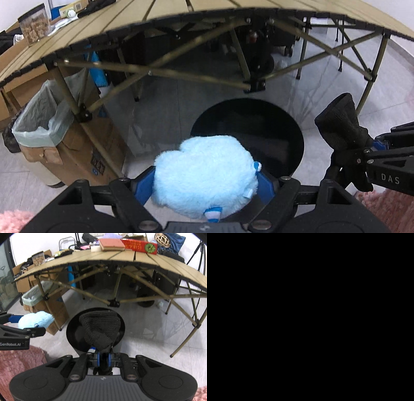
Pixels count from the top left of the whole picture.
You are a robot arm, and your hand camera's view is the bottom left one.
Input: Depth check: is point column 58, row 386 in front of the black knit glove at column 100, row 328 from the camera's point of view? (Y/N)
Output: Y.
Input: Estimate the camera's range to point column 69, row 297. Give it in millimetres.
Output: Estimated at 1021 mm.
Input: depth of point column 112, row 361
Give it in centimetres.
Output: Around 9.3 cm.
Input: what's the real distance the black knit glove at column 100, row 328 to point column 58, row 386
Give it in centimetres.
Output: Somewhere around 9.6 cm.
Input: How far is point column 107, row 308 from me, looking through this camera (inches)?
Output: It's 16.0 in away.
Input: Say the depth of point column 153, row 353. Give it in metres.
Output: Depth: 0.536 m.
